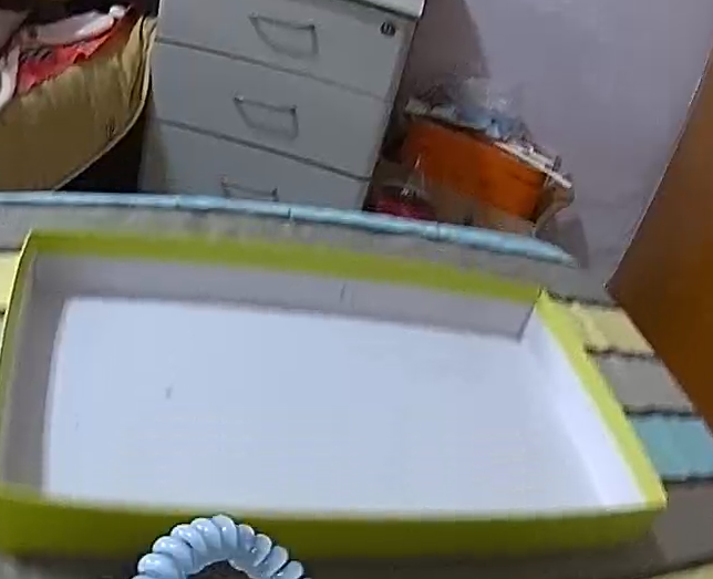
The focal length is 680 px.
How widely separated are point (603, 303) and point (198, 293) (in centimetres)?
30.5

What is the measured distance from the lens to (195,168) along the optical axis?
1111 millimetres

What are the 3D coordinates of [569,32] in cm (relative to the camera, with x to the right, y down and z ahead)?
(48.4, -55.1, 134.7)

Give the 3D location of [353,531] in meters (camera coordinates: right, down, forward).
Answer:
(0.001, 0.079, 0.215)

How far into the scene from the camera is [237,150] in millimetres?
1088

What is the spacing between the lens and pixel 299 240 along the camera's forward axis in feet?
1.316

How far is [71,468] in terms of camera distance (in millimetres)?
219

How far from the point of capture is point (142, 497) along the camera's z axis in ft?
0.721

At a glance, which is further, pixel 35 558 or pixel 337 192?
pixel 337 192

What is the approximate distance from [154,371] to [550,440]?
197 mm

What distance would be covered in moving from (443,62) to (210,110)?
0.582 m

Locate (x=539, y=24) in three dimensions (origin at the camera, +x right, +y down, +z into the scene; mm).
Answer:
(419, -562, 1348)

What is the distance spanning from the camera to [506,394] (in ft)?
1.134

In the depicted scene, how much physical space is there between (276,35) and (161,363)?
2.695 feet

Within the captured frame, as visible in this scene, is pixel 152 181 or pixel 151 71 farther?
pixel 152 181

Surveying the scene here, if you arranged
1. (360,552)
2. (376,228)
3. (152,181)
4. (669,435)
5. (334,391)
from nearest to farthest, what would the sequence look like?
(360,552)
(334,391)
(669,435)
(376,228)
(152,181)

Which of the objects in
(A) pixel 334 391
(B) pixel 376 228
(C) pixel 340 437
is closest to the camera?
(C) pixel 340 437

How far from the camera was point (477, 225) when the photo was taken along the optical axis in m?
1.283

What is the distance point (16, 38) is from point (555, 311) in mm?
821

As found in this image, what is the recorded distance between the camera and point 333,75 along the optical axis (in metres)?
1.009

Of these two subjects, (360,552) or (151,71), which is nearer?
(360,552)

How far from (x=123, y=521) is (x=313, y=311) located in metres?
0.177

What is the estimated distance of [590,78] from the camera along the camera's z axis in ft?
4.539
